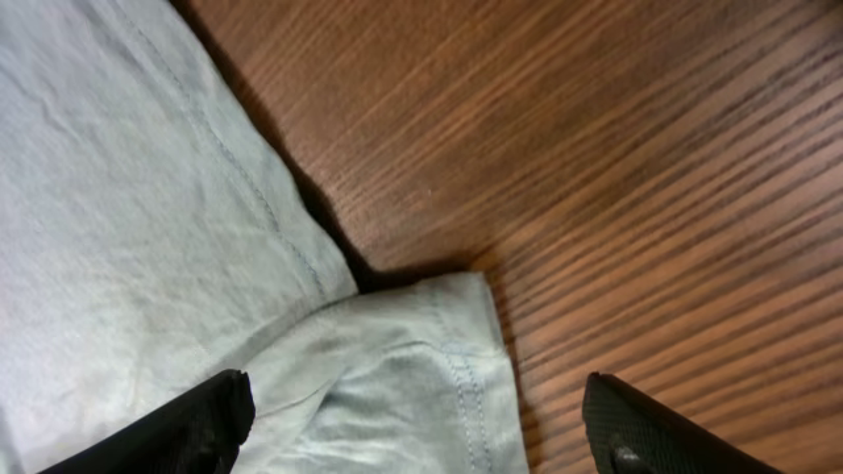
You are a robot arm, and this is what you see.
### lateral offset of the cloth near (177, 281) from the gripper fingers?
For the cloth near (177, 281): 96 mm left.

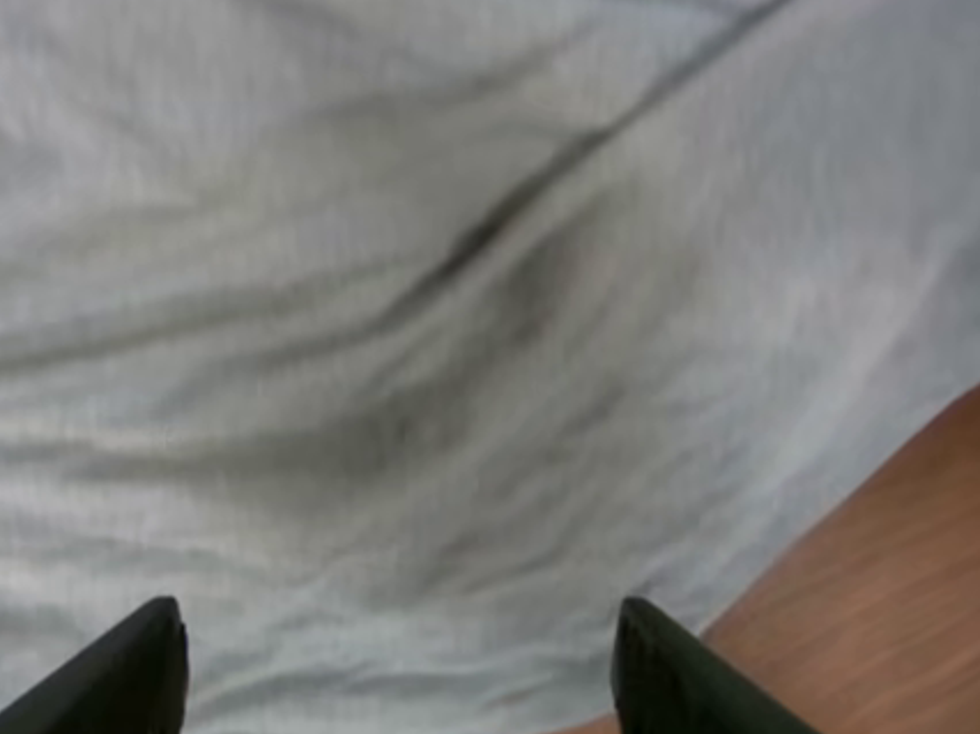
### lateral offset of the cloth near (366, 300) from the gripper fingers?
For the cloth near (366, 300): 11 mm left.

